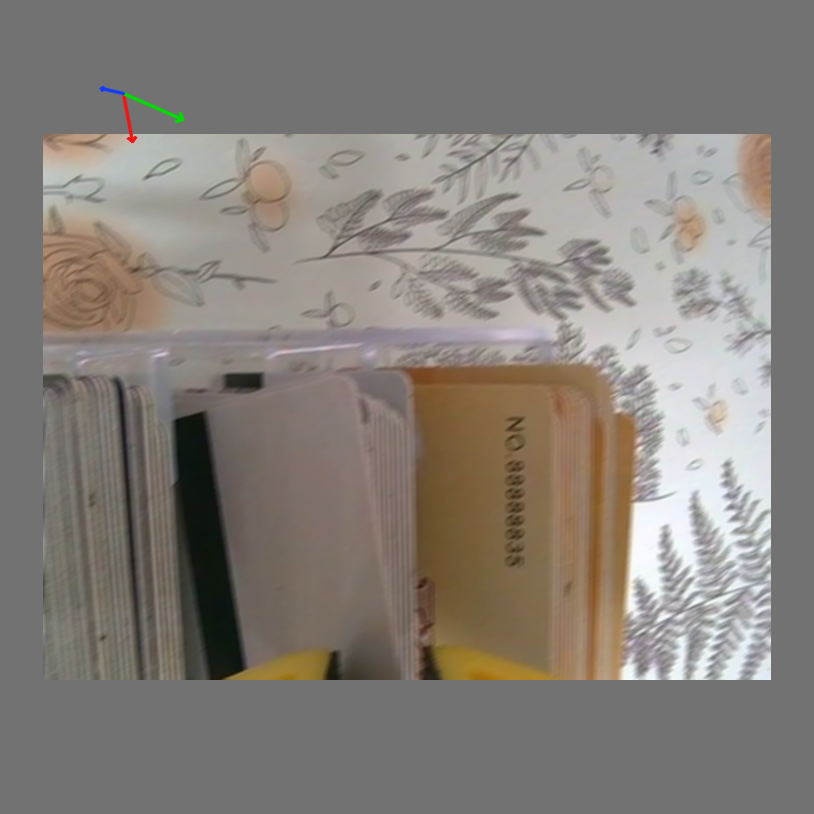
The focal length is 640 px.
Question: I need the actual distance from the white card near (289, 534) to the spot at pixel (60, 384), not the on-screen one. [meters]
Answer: ~0.039 meters

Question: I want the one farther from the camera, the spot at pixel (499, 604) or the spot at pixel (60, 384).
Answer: the spot at pixel (499, 604)

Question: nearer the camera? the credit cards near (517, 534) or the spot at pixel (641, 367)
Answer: the credit cards near (517, 534)

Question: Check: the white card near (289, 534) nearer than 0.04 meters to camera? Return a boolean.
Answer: false

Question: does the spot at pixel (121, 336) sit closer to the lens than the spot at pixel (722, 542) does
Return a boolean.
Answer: true

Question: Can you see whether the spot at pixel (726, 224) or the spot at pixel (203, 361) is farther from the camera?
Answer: the spot at pixel (726, 224)

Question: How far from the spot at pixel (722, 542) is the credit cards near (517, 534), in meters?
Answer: ~0.168 meters

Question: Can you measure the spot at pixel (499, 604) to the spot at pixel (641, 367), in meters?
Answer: ~0.132 meters

